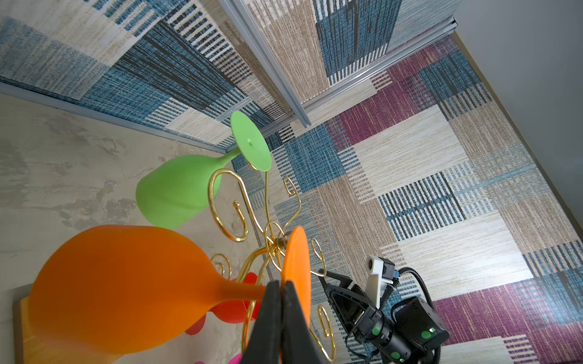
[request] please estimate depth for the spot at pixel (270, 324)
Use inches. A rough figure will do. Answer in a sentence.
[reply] The spot at pixel (270, 324) appears at a camera distance of 3 inches.
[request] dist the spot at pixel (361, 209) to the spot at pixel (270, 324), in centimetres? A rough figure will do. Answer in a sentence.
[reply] The segment joining the spot at pixel (361, 209) and the spot at pixel (270, 324) has a length of 77 centimetres.
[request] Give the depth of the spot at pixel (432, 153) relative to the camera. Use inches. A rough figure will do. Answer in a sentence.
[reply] Looking through the camera, the spot at pixel (432, 153) is about 27 inches away.
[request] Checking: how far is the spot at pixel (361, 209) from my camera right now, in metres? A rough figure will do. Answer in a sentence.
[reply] The distance from the camera to the spot at pixel (361, 209) is 0.77 metres.
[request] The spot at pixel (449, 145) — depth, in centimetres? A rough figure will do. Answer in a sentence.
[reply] From the viewpoint of this photo, the spot at pixel (449, 145) is 68 centimetres away.
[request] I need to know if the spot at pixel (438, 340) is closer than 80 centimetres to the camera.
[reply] Yes
